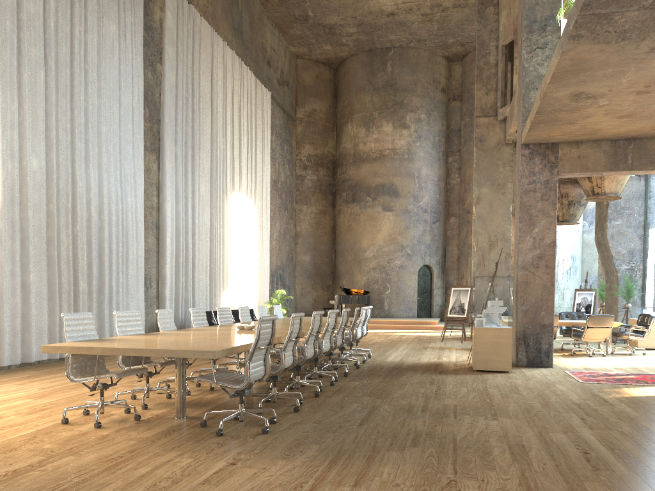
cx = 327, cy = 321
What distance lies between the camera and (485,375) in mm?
8688

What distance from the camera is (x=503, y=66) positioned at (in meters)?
16.1

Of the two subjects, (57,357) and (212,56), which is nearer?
(57,357)

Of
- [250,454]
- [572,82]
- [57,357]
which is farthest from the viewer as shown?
[57,357]

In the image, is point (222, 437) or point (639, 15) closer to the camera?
point (222, 437)

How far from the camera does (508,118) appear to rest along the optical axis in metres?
15.6

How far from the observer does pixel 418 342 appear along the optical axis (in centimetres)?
1510

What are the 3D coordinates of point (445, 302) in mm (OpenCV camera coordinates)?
(5272, -867, 25110)

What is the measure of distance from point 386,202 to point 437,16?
708 centimetres

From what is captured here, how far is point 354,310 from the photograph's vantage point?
80.1ft

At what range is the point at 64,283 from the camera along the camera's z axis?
9936 mm

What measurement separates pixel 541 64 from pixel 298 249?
16.1 m

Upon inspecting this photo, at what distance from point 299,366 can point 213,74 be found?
11.9m

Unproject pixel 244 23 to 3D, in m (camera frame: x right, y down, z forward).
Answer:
(-2.72, -9.78, 18.47)

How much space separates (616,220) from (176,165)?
11737 millimetres

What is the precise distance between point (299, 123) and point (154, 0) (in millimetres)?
11928

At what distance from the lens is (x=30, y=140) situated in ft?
29.8

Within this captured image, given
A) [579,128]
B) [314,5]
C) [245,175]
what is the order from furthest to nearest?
[314,5] > [245,175] > [579,128]

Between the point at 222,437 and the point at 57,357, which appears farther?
the point at 57,357

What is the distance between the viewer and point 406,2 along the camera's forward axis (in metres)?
19.8

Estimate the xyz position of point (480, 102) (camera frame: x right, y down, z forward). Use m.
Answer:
(4.48, -6.43, 16.51)

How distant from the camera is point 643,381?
8087 mm

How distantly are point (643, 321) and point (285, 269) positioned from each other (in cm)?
1422
